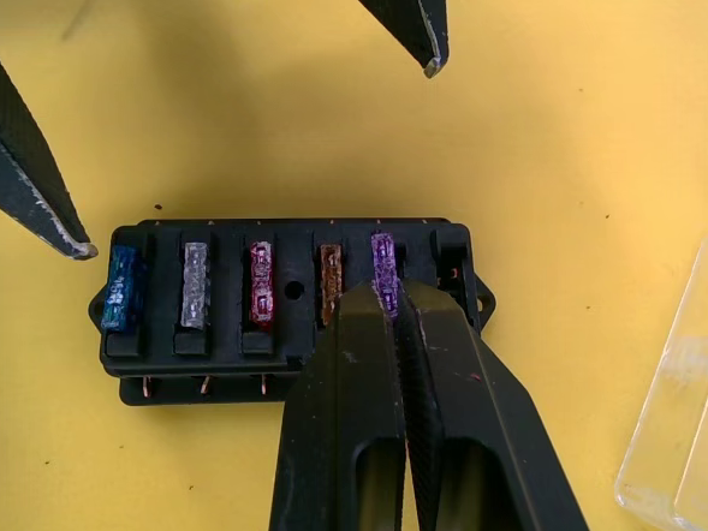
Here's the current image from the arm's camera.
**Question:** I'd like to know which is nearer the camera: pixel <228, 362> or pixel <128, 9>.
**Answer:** pixel <228, 362>

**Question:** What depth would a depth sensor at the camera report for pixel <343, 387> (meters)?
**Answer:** 0.064

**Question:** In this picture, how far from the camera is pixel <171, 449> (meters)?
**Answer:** 0.127

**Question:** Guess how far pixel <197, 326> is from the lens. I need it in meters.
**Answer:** 0.108

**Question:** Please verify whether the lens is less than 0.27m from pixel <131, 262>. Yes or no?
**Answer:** yes

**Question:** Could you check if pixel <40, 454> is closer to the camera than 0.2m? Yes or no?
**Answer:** yes

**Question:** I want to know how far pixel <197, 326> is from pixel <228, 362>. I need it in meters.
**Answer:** 0.011

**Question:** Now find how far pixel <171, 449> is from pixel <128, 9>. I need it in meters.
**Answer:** 0.149

